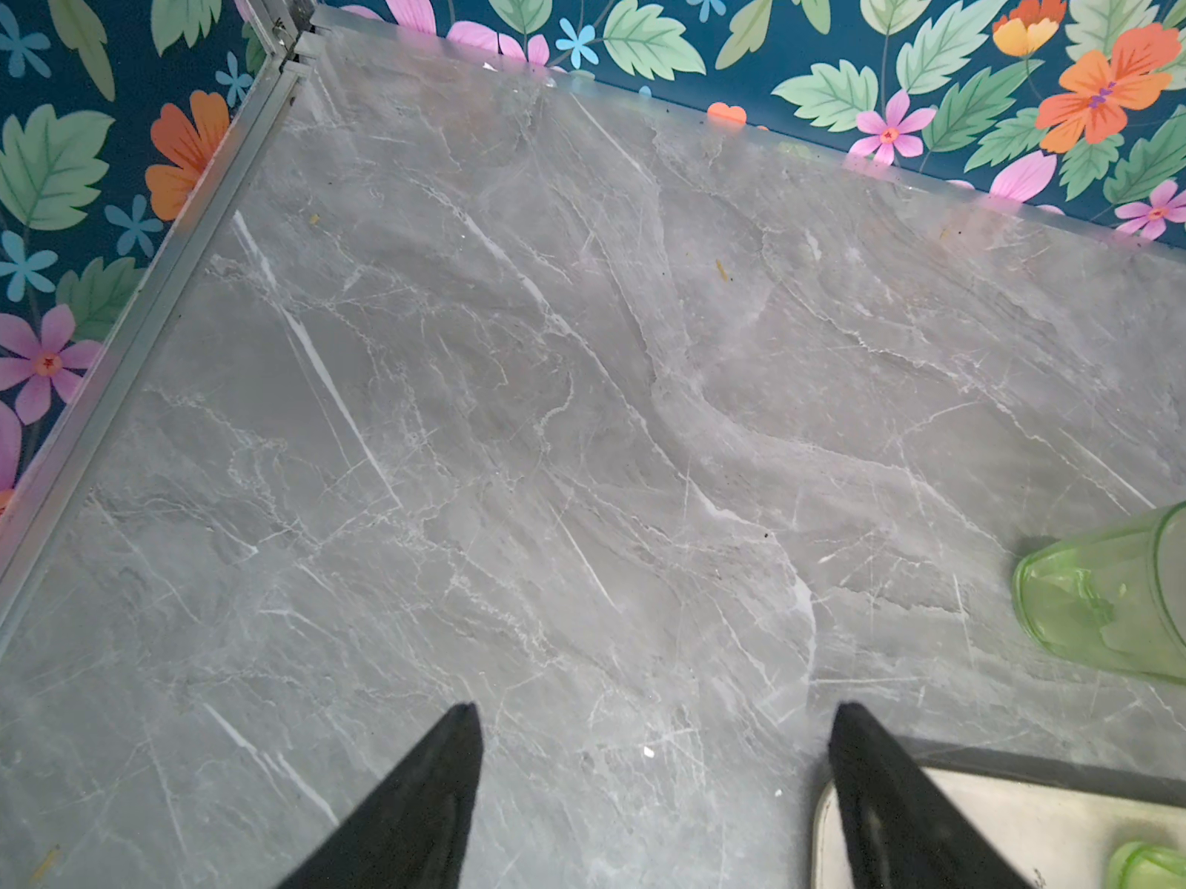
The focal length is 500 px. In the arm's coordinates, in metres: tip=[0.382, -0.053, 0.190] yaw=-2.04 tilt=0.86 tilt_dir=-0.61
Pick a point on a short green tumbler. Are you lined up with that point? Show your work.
Short green tumbler: pixel (1172, 597)
Going straight down, the gripper lands at: (603, 690)
Error right in the image ≈ 0.245 m
Error up in the image ≈ 0.034 m
Image right, in the arm's axes = (cos(yaw), sin(yaw)) = (cos(-2.04), sin(-2.04)) = (-0.452, -0.892)
Image up, in the arm's axes = (-sin(yaw), cos(yaw)) = (0.892, -0.452)
Move = error right * image right + error up * image up = 0.245 * (-0.452, -0.892) + 0.034 * (0.892, -0.452) = (-0.080, -0.234) m
New position = tip + move = (0.382, -0.053) + (-0.080, -0.234) = (0.302, -0.287) m
Distance to move = sqrt((-0.080)^2 + (-0.234)^2) = 0.247 m
Lined up (within 0.02 m)? 0.247 >= 0.02, so no
